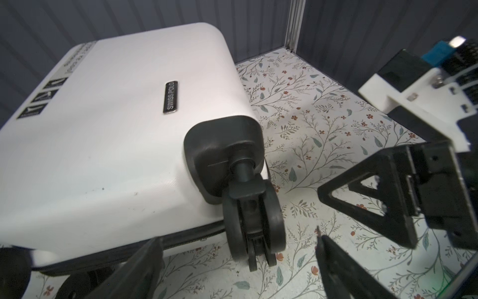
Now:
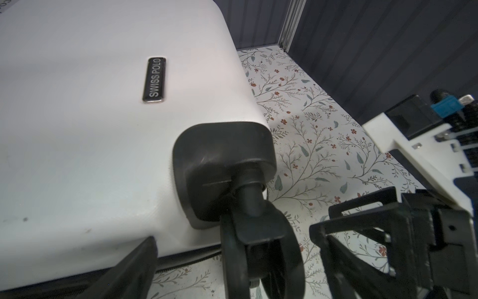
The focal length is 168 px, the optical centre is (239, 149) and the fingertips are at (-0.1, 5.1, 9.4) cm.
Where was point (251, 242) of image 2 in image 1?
[238, 197]
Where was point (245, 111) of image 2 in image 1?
[235, 108]
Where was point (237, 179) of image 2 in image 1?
[232, 158]
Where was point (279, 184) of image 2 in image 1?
[293, 176]
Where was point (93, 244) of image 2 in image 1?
[140, 205]
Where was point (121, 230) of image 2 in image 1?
[155, 196]
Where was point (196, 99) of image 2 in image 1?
[199, 106]
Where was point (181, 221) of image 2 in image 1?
[195, 193]
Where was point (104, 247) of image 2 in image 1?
[147, 210]
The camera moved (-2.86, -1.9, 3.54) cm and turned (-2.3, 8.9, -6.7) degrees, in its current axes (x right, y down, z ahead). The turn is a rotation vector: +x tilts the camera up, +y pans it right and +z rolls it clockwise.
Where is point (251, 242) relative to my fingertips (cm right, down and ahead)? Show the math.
Match in image 1: (238, 197)
Lens distortion: small
With the camera's turn undone = (238, 197) rotated by (2.3, -8.9, 6.7) degrees = (207, 188)
Disparity in y = 188 - 242 = -54 px
Pixels from centre = 188 - 149 = 39 px
Depth = (focal length * move down - pixels from centre * move ahead) / disparity = (168 * (-1.9) - 39 * 3.54) / (-54) = (-319.2 - 138.06) / (-54) = -457.26 / (-54) = 8.5 cm
Right of the camera ≈ 0.6 cm
Down from the camera ≈ 4.4 cm
From the fingertips = (right, down, depth) - fingertips = (0.6, 4.4, 8.5) - (-0.1, 5.1, 9.4) = (0.7, -0.7, -0.9) cm
Is that point where the fingertips would close? maybe
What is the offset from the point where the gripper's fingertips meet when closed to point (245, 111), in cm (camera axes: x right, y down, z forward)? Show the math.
Match in image 1: (235, 108)
Lens distortion: small
With the camera's turn undone = (235, 108) rotated by (2.3, -8.9, 6.7) degrees = (214, 98)
Disparity in x = 214 - 245 = -31 px
Pixels from centre = 214 - 239 = -25 px
Depth = (focal length * move right - pixels from centre * move ahead) / disparity = (168 * (-2.86) - (-25) * 3.54) / (-31) = (-480.48 - (-88.5)) / (-31) = -391.98 / (-31) = 12.6 cm
Right of the camera ≈ 0.5 cm
Down from the camera ≈ -2.7 cm
From the fingertips = (right, down, depth) - fingertips = (0.5, -2.7, 12.6) - (-0.1, 5.1, 9.4) = (0.6, -7.8, 3.2) cm
Is that point where the fingertips would close? no
